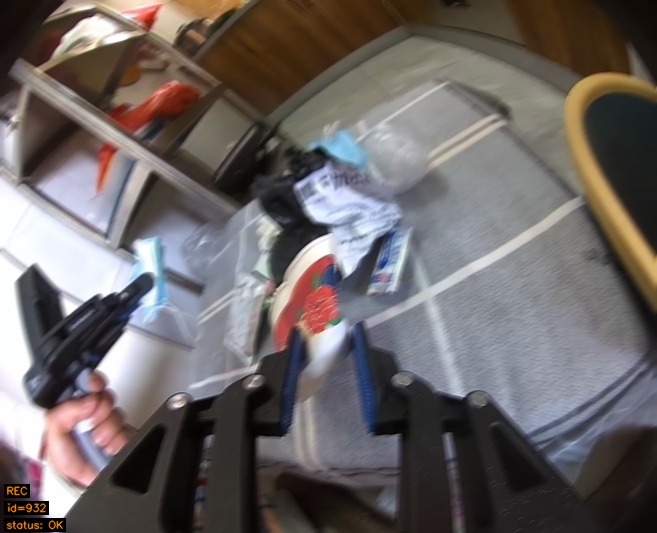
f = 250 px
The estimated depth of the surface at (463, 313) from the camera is 14.1 cm.
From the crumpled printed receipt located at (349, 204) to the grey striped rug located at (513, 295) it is 13.1 cm.
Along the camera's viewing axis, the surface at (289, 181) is 17.0 cm out.
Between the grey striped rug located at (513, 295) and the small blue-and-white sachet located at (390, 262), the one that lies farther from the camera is the small blue-and-white sachet.
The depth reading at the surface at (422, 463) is 4.3 cm.
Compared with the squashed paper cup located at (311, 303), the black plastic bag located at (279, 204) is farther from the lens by 5.4 cm.
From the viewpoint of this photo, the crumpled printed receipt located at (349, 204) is 18.4 cm away.
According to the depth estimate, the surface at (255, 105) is 137.7 cm from the camera.
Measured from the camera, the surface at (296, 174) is 16.8 cm away.
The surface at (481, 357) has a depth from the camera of 12.2 cm.
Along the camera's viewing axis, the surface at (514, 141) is 15.3 cm out.
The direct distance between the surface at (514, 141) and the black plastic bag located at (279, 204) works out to 20.9 cm.
